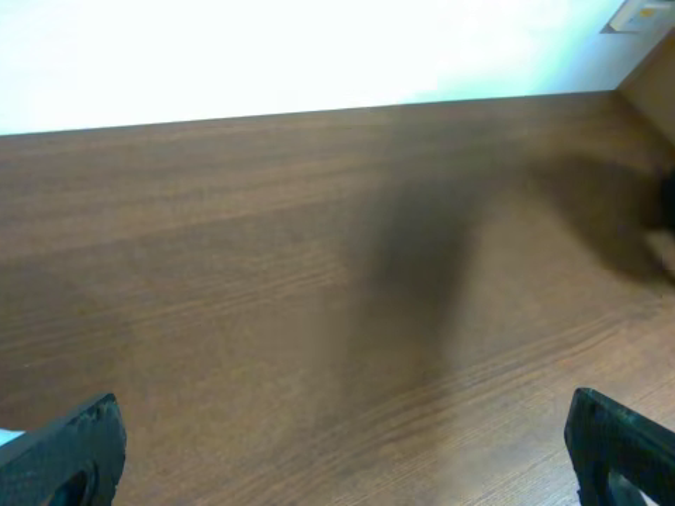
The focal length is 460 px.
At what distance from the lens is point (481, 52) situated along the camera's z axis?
0.672 meters

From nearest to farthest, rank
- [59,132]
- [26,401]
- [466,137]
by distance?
[26,401] < [59,132] < [466,137]

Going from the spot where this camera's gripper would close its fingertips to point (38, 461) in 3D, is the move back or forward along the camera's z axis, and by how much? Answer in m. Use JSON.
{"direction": "back", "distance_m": 0.024}

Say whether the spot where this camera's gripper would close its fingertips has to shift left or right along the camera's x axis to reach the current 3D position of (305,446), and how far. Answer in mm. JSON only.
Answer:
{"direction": "left", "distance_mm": 27}

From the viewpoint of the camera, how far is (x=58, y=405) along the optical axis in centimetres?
34.2

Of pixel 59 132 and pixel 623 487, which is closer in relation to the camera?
pixel 623 487

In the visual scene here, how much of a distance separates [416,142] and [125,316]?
439 mm

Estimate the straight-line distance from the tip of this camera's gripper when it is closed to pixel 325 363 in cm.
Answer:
33.2

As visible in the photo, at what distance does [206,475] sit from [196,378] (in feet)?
0.248

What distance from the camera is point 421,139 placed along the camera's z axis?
65.0cm

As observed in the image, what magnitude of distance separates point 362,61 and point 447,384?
0.411 metres

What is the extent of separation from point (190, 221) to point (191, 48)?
0.180 metres

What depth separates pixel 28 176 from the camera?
44.0 centimetres

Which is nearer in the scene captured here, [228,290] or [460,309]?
[228,290]

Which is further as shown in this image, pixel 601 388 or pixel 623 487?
pixel 601 388

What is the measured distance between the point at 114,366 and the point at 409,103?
1.768ft

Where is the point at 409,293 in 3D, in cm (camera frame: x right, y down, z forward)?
(7.9, 4.3, 49.3)

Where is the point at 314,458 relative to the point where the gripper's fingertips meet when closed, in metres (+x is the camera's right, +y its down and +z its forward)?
(-0.020, 0.134, 0.277)

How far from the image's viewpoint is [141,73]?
1.549ft

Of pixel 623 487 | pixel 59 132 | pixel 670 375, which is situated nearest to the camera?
pixel 623 487

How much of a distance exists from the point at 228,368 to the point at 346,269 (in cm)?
16.1

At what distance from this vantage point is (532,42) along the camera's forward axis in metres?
0.705

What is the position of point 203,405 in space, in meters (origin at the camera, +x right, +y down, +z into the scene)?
(-0.108, 0.123, 0.370)

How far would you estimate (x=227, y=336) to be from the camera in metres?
0.408

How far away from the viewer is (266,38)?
1.651ft

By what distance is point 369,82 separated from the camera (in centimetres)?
62.4

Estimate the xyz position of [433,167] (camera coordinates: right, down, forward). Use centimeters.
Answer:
(13.2, -11.6, 62.2)
